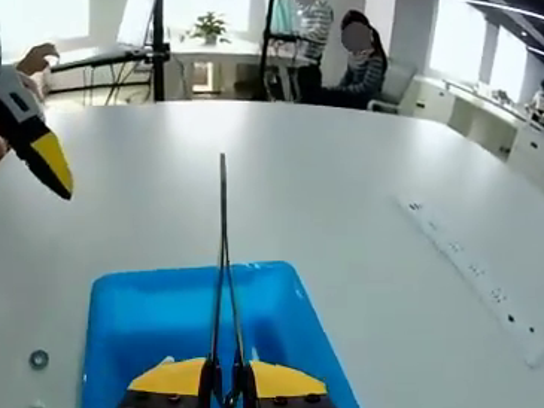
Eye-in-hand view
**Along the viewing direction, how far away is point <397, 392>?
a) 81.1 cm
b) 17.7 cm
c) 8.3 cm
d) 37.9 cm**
b

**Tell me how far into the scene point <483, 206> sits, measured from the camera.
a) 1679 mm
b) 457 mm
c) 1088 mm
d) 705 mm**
b

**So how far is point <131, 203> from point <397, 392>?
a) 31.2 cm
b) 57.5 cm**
a

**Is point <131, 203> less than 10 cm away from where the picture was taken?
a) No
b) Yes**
a

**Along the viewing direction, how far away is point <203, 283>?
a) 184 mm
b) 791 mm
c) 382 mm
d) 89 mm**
a

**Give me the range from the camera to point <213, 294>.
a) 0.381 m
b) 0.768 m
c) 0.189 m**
c

